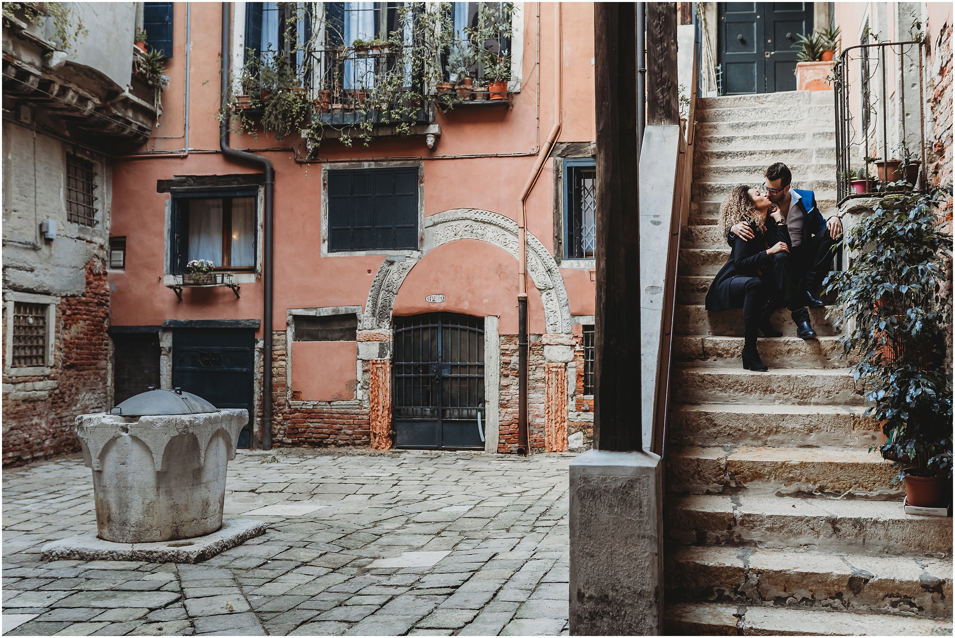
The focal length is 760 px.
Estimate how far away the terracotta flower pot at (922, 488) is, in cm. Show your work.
Edge pixels: (905, 490), (946, 490)
Actual span ≈ 18.6 cm
Span in the image = 946 − 905 = 41 px
Distance from the camera = focal length × actual span ÷ span in the image = 760 × 18.6 ÷ 41 = 344.8 cm
